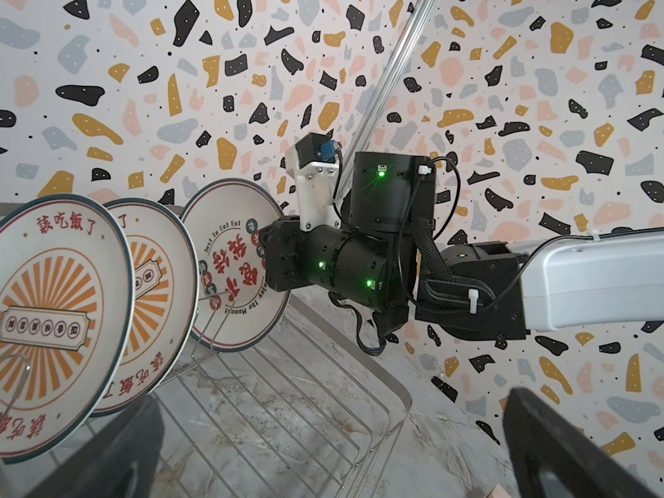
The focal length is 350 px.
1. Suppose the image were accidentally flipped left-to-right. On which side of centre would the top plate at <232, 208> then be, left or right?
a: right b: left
a
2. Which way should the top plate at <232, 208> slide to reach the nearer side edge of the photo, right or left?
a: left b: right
a
